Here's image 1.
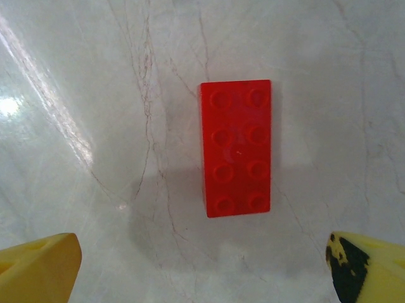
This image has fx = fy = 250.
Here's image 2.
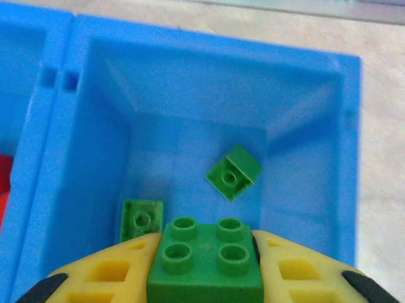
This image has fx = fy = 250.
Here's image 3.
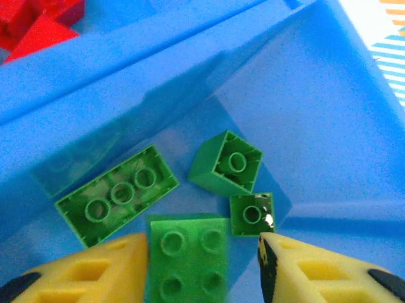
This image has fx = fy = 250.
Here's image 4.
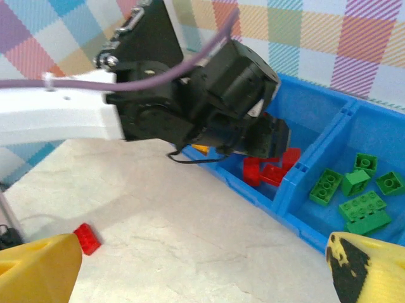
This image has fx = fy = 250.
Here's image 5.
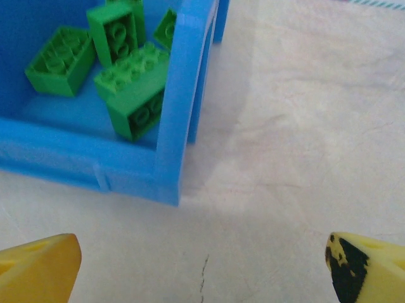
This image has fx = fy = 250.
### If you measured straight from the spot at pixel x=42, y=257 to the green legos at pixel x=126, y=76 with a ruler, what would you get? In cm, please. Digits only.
15.4

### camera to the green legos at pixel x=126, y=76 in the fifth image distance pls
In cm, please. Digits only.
19.6

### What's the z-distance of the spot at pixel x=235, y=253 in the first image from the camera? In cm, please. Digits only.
14.7

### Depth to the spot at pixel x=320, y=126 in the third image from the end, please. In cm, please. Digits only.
16.3

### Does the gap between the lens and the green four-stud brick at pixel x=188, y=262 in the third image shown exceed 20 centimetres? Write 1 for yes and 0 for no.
0

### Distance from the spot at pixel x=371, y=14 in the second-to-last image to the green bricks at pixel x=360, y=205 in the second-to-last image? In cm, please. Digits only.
35.1

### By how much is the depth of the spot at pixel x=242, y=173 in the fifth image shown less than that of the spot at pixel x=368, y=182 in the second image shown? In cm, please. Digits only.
5.8

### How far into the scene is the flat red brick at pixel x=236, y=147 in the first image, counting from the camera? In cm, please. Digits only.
11.3

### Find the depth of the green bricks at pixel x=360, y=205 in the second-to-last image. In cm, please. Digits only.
41.2

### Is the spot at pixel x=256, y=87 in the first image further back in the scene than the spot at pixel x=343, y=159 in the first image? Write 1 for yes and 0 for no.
0

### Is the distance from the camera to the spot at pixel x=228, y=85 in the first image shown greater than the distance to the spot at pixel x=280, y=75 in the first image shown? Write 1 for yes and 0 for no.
0

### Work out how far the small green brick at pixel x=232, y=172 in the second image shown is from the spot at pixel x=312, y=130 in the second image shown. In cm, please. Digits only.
7.2

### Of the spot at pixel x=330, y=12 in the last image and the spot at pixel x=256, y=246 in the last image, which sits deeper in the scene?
spot at pixel x=330, y=12 in the last image

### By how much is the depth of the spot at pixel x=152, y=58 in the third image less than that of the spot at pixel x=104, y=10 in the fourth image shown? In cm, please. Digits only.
67.1

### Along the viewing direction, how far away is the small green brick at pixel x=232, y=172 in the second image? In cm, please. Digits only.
20.4

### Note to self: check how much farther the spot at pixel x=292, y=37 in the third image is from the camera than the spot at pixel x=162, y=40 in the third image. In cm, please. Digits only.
6.5

